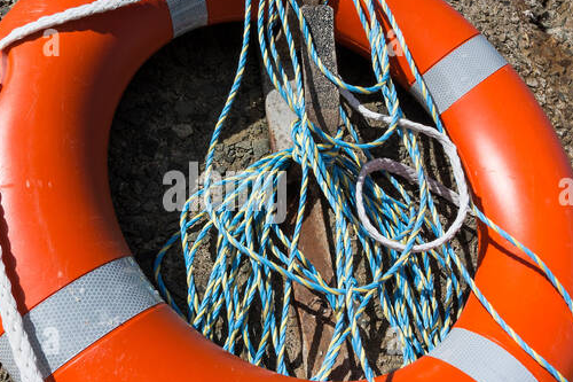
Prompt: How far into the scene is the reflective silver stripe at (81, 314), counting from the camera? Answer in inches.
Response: around 35.6 inches

